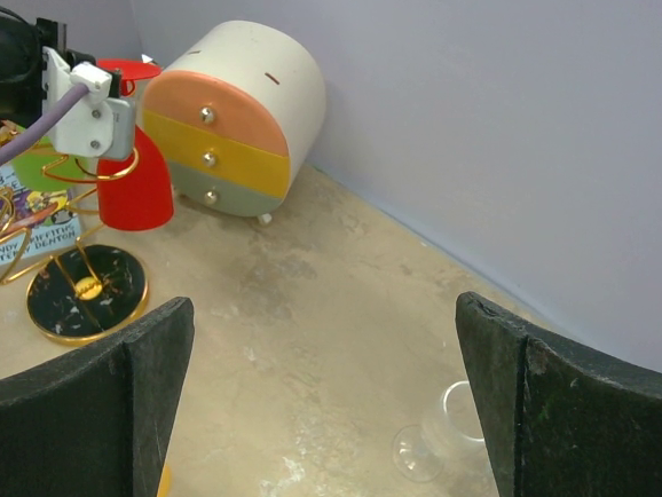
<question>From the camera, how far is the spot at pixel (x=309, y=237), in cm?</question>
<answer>It's roughly 75.3 centimeters from the lens.</answer>
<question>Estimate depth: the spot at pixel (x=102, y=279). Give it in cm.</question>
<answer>Somewhere near 62.5 centimeters.</answer>
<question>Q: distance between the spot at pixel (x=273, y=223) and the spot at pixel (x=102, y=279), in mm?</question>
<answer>Close to 274 millimeters.</answer>
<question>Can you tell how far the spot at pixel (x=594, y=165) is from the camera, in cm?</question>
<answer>Around 56.4 centimeters.</answer>
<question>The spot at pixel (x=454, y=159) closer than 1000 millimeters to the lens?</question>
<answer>yes</answer>
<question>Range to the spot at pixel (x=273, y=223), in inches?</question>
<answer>Roughly 29.9 inches.</answer>
